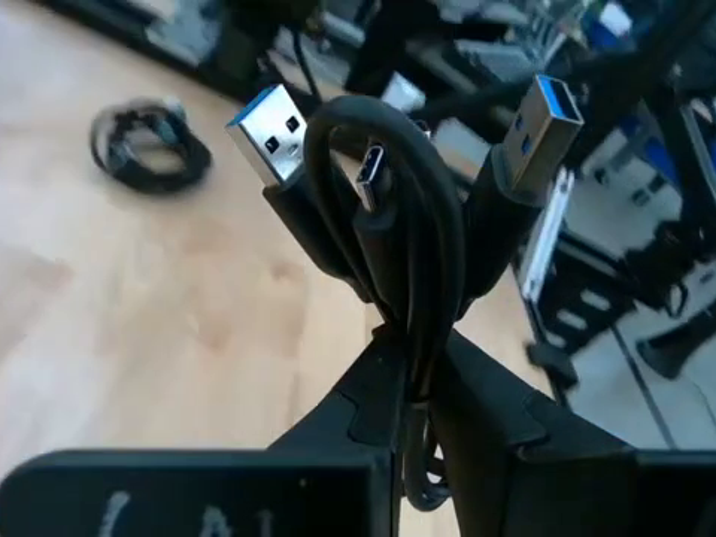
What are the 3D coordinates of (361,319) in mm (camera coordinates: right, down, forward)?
(3, 38, 354)

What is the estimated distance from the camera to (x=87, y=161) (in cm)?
33.2

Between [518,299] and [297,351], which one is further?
[518,299]

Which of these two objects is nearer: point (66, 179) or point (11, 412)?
point (11, 412)

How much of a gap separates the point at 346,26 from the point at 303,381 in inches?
26.10

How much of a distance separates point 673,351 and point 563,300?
6.722ft

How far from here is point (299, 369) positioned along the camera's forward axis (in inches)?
11.66

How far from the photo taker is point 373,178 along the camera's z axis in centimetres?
8.8

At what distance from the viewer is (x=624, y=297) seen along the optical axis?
62.5cm

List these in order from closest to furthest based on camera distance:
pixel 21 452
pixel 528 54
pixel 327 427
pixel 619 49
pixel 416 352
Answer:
pixel 327 427
pixel 416 352
pixel 21 452
pixel 619 49
pixel 528 54

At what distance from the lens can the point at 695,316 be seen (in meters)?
2.172

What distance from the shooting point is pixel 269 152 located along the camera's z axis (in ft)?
0.314

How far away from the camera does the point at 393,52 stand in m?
0.790

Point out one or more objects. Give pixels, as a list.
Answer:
- gathered strands [413,319]

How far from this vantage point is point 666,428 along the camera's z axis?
192.2 cm

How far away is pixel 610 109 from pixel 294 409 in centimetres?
42.9

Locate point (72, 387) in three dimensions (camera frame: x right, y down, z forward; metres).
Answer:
(-0.133, 0.056, 0.227)

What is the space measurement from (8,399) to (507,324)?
0.374 metres
